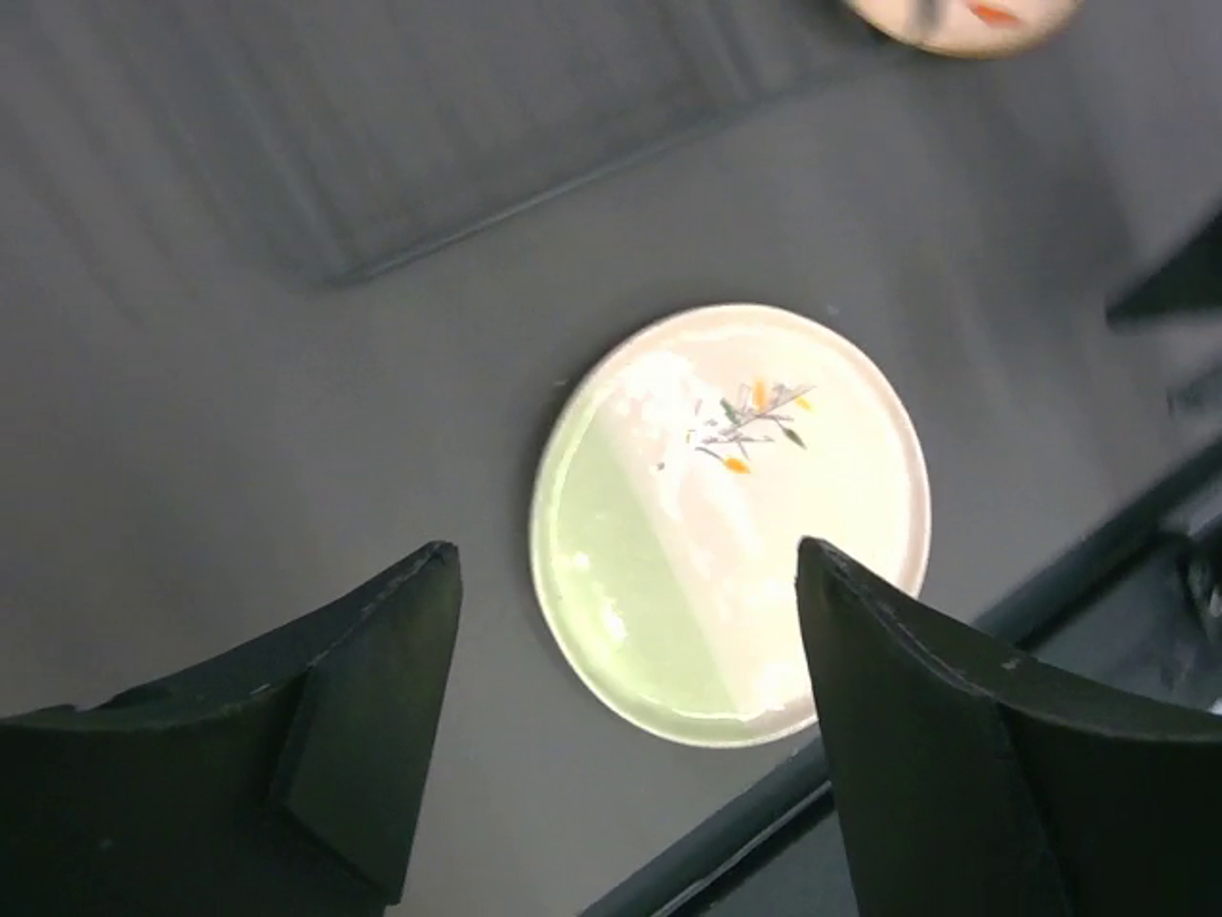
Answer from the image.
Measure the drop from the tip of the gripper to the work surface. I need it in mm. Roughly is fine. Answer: 189 mm
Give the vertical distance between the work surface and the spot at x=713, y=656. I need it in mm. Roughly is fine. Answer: 0 mm
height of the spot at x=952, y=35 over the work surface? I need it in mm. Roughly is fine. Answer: 20 mm
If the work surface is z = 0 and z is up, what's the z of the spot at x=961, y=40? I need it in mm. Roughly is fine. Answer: 20 mm
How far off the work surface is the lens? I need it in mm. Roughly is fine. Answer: 329 mm
